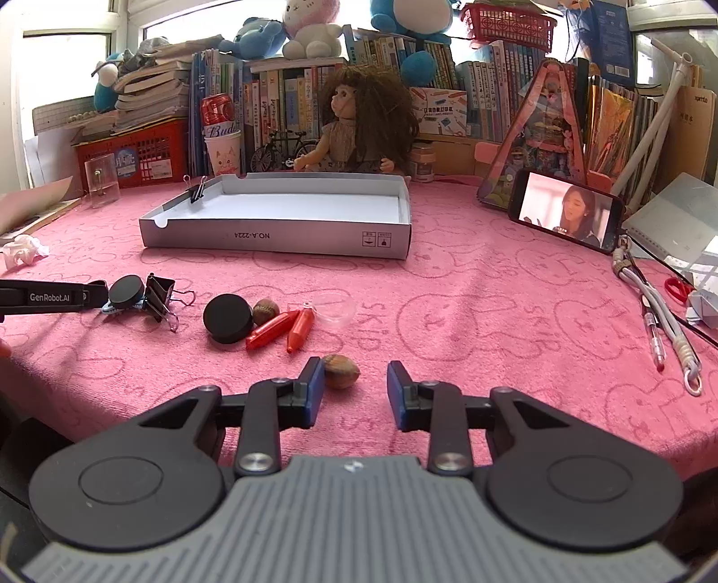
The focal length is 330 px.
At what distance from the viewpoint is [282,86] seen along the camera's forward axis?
2.016ft

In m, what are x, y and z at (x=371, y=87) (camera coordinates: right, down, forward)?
(0.027, -0.325, 0.480)

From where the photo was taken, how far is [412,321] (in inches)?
9.14

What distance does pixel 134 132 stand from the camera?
59.9cm

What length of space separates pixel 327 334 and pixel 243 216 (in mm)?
267

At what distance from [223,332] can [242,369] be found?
0.030m

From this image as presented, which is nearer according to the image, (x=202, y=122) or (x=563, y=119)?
(x=563, y=119)

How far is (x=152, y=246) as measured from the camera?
0.333m

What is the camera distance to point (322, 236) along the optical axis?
0.307 meters

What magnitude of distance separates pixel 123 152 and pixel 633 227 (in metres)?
1.100

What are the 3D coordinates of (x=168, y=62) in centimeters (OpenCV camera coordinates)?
(-40.8, -48.9, 52.6)

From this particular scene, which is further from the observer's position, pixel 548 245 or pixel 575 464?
pixel 548 245

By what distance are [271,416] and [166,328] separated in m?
0.183

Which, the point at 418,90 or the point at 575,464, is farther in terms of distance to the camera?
the point at 418,90

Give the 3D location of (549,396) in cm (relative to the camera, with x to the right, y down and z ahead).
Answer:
(11.5, 6.5, 16.5)

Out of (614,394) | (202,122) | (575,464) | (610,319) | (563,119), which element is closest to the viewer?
(575,464)

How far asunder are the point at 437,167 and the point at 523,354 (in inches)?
20.07

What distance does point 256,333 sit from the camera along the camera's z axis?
0.660ft

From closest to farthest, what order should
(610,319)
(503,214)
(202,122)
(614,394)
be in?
1. (614,394)
2. (610,319)
3. (503,214)
4. (202,122)

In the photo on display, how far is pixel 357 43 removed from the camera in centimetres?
57.5

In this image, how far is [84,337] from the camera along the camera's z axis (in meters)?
0.198

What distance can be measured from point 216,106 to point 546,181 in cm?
59.1

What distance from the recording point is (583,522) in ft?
0.110
